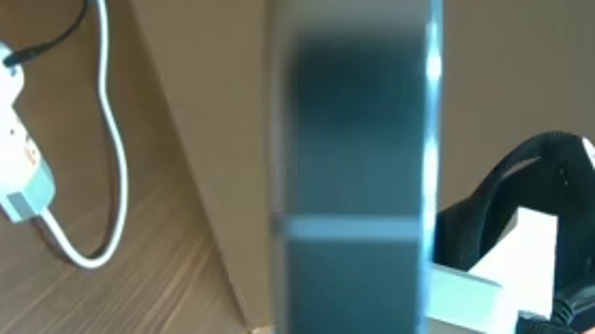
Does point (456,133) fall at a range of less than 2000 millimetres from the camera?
yes

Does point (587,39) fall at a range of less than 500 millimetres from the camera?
no

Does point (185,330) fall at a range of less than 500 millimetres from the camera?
no

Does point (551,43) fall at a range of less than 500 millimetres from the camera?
no

